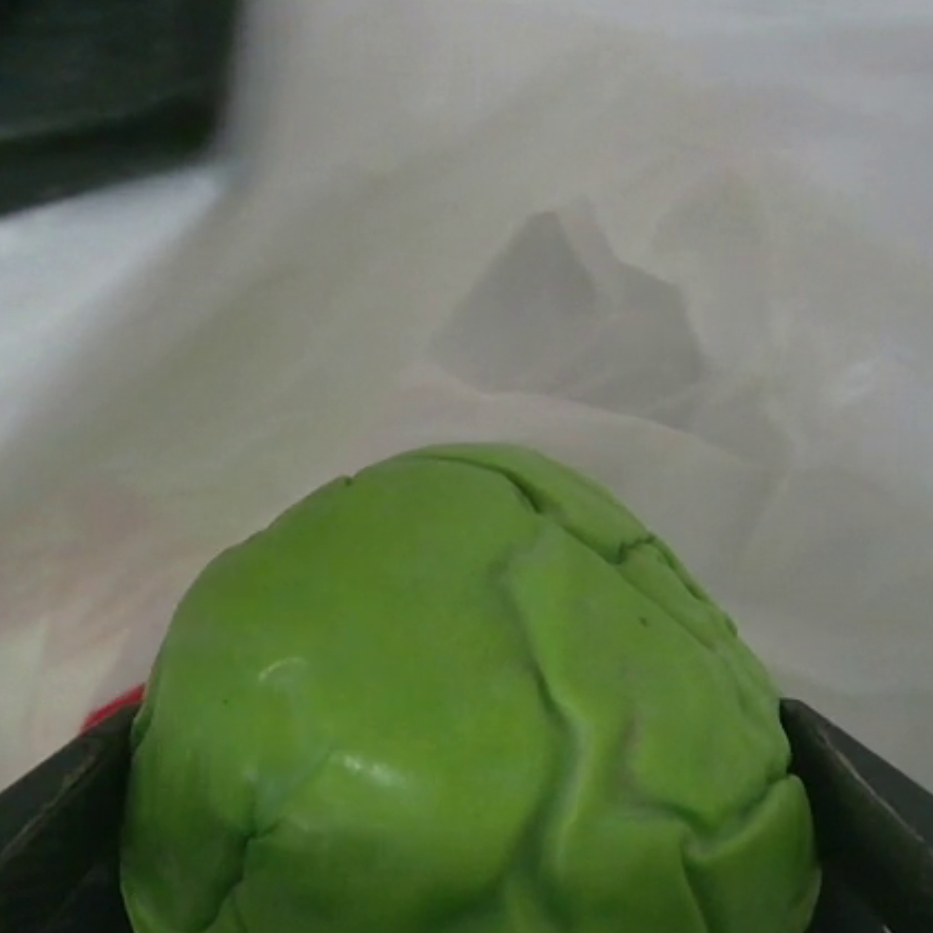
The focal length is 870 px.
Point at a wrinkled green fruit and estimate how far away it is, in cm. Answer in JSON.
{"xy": [452, 727], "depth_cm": 7.1}
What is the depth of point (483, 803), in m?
0.067
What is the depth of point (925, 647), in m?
0.157
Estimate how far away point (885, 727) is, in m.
0.153
